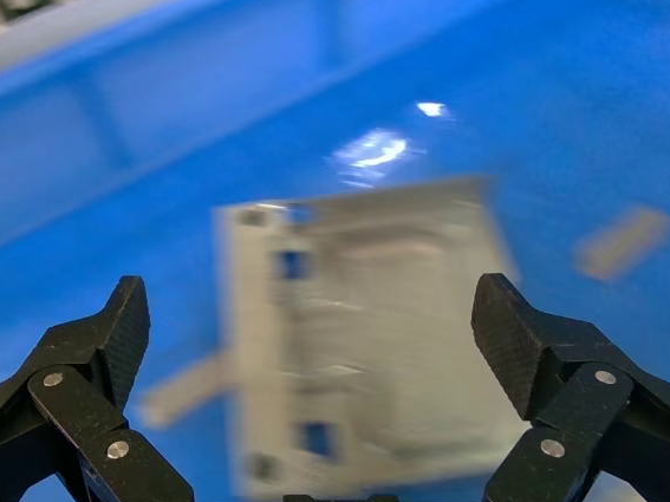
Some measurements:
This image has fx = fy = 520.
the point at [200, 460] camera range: 8 inches
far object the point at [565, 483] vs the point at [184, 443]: The point at [184, 443]
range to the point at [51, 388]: 4 inches
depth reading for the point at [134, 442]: 3 inches
